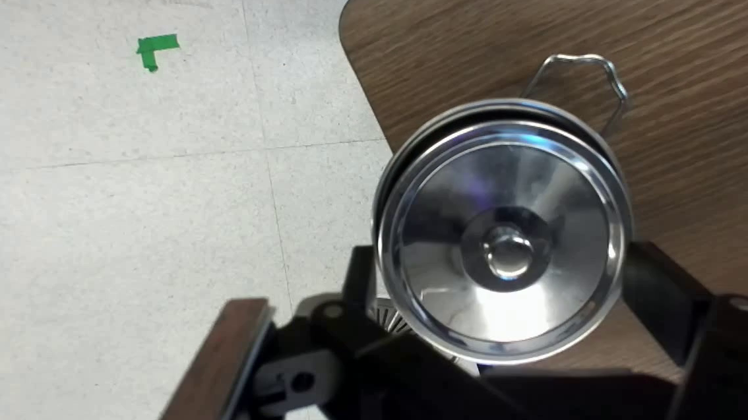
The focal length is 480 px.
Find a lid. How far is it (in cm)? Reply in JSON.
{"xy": [502, 240], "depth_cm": 16.3}
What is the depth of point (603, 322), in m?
0.23
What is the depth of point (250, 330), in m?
0.10
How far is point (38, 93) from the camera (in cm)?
89.8
